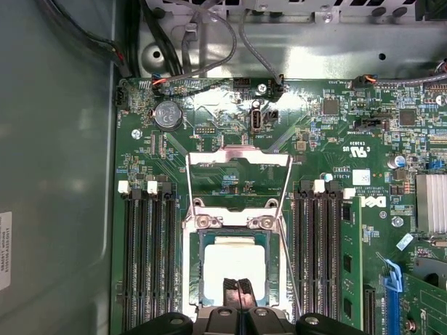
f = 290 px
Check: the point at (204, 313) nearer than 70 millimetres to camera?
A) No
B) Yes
A
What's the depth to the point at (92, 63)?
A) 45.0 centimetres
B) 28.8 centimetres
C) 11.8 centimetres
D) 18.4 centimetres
D
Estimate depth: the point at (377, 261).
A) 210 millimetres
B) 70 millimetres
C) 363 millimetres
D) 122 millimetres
A
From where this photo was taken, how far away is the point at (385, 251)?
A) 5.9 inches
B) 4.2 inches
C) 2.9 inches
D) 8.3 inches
D
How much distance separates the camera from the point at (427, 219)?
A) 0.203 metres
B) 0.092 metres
A
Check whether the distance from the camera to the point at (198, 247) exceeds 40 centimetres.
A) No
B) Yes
A
